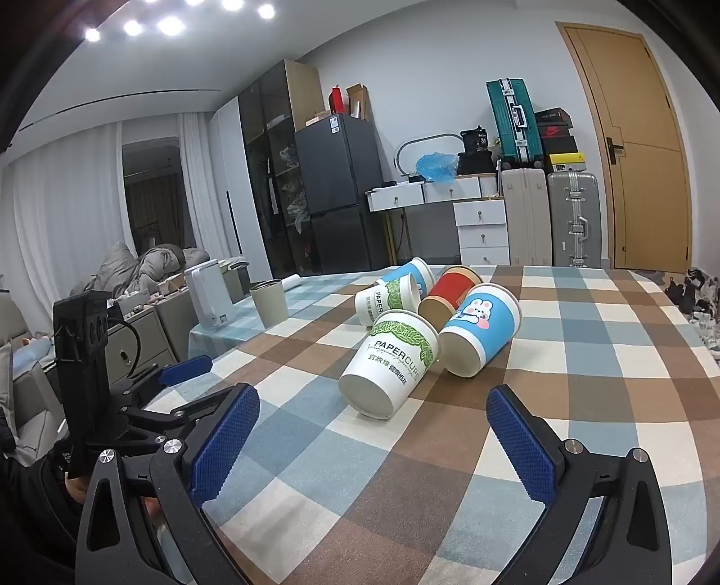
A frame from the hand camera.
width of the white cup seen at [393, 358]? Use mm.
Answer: That'd be about 56 millimeters.
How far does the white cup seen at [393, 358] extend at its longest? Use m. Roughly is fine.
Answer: 0.10 meters end to end.
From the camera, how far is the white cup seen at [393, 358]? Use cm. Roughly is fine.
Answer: Somewhere near 22 centimeters.
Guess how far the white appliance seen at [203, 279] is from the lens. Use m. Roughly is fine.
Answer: About 0.78 meters.
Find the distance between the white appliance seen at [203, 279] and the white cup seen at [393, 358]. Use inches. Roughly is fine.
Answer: Roughly 32 inches.
